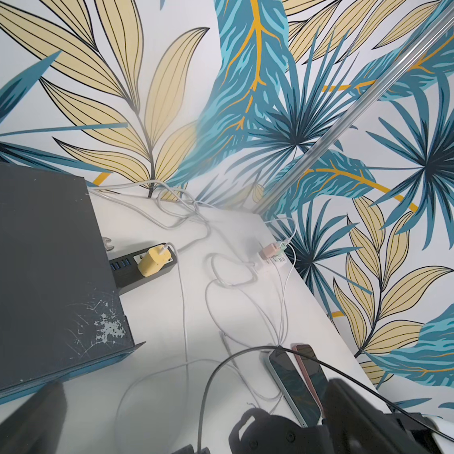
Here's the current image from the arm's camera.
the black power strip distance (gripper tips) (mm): 359
